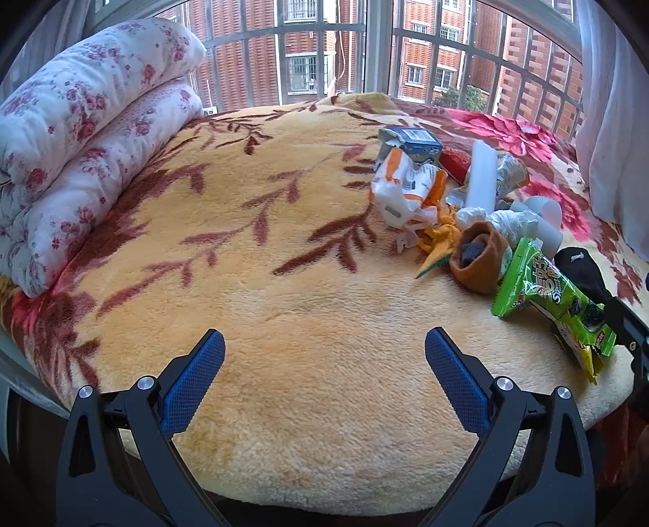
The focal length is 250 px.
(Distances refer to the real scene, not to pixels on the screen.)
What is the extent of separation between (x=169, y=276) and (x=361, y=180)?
9.24 inches

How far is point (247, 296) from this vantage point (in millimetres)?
178

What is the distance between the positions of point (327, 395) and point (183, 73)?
66.8 cm

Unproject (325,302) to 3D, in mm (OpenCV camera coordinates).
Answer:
(-1, 28, 177)

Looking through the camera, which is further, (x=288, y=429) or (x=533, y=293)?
(x=533, y=293)

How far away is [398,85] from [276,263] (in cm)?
69.1

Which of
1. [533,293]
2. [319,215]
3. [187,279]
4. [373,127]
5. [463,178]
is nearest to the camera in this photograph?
[533,293]

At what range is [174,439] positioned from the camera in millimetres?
99

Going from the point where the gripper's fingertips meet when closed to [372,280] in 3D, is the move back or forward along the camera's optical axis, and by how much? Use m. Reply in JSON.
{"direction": "forward", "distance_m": 0.061}

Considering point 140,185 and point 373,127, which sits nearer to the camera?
point 140,185

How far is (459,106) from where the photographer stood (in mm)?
587

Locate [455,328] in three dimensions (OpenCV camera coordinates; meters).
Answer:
(0.092, 0.046, 0.156)

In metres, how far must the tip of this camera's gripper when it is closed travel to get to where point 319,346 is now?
0.026

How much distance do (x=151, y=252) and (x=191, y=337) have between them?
122mm

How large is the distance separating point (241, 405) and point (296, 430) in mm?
34

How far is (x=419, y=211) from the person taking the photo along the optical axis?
187mm

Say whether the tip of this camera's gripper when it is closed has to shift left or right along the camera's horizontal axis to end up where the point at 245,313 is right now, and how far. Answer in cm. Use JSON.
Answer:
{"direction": "left", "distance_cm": 5.6}

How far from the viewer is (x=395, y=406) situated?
12.2 cm

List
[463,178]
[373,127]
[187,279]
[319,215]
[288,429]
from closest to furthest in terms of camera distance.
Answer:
1. [288,429]
2. [187,279]
3. [319,215]
4. [463,178]
5. [373,127]

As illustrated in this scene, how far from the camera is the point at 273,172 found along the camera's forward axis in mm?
301

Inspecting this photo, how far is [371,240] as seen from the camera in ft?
0.755

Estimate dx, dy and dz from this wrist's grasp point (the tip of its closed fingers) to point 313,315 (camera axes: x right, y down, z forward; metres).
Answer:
(-0.009, 0.001, 0.038)

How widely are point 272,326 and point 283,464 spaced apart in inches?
3.53

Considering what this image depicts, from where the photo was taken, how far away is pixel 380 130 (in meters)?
0.287

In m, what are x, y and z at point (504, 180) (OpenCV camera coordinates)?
(0.230, -0.108, 0.250)

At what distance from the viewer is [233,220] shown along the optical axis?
248mm

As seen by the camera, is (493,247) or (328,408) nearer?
(328,408)
